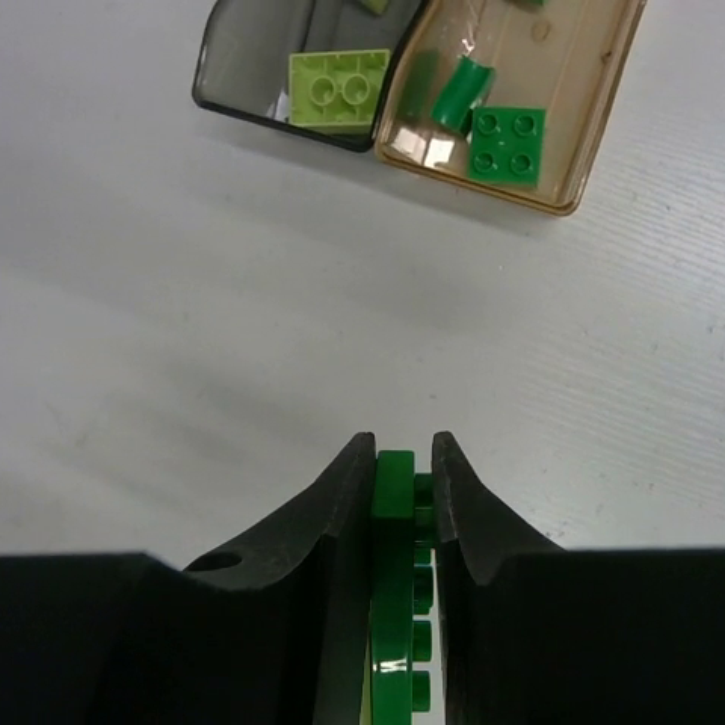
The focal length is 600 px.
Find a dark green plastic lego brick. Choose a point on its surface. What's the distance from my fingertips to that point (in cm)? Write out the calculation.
Where the fingertips would meet: pixel (406, 444), depth ≈ 14.9 cm
Dark green plastic lego brick: pixel (506, 135), depth ≈ 25.7 cm
Forward = object depth - fingertip depth = 25.7 - 14.9 = 10.8 cm
Right of the fingertips ≈ 3.9 cm
Down from the fingertips ≈ -11.9 cm
Straight-line distance = √(forward² + right² + down²) = √(10.8² + 3.9² + (-11.9)²) = 16.5 cm
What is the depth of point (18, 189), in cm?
33.2
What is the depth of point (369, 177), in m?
0.294
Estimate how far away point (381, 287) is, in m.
0.302
